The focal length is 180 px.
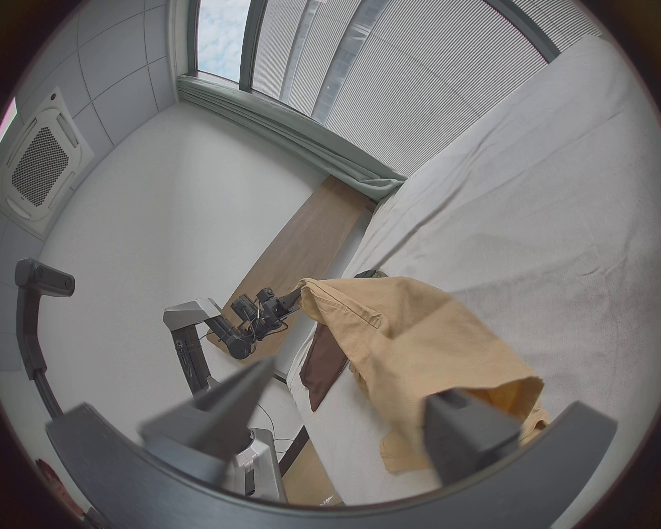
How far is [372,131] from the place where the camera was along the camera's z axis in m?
1.006

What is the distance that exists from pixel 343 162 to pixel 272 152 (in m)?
0.650

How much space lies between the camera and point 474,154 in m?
0.480

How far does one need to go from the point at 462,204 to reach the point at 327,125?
115.3 cm

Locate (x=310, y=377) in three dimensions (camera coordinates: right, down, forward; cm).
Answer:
(-6.6, 38.4, 54.8)

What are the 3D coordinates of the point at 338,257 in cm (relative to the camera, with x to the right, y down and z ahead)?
(6.7, -5.6, 130.8)

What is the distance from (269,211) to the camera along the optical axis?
1201 mm

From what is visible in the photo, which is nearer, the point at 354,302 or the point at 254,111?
the point at 354,302

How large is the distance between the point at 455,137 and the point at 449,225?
81.7cm

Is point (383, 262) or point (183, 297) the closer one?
point (383, 262)

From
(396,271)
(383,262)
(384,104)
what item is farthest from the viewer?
(384,104)

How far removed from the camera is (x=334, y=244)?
1.216 metres

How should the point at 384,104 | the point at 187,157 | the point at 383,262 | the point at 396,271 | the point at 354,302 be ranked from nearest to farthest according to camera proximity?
1. the point at 354,302
2. the point at 396,271
3. the point at 383,262
4. the point at 384,104
5. the point at 187,157

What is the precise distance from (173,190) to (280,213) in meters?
0.856

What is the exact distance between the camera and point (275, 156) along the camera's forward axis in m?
1.347

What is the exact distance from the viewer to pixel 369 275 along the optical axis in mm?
655

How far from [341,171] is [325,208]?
31.4cm

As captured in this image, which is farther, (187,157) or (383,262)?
(187,157)

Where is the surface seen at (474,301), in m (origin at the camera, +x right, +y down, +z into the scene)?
(0.253, 0.063, 0.257)

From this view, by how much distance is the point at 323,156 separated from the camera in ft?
3.979

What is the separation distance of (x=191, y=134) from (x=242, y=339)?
6.144ft

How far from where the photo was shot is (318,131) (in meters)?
1.079

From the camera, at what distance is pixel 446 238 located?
0.422 meters
